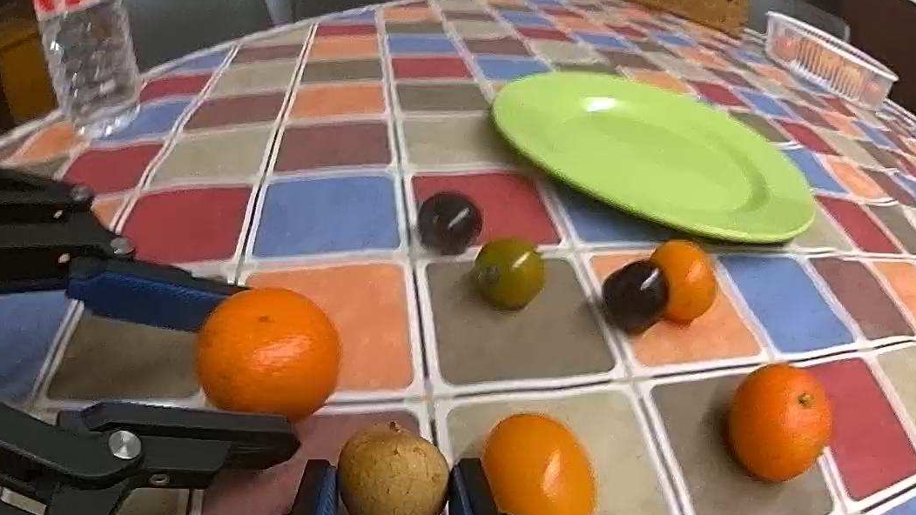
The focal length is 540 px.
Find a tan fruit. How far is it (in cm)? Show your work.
Location: (392, 478)
Endpoints: (338, 478), (447, 478)
Span in pixels = 447 − 338 = 109 px
Real span ≈ 2.3 cm
Distance = focal length × real span ÷ span in pixels = 540 × 2.3 ÷ 109 = 11.4 cm
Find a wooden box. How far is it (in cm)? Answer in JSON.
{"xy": [711, 3], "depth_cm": 70.7}
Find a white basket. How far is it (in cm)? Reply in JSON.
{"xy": [798, 46], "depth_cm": 56.3}
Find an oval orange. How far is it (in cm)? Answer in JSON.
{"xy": [537, 466], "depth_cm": 13.1}
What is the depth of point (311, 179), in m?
0.278
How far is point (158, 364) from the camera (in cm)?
18.8
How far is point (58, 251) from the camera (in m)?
0.124
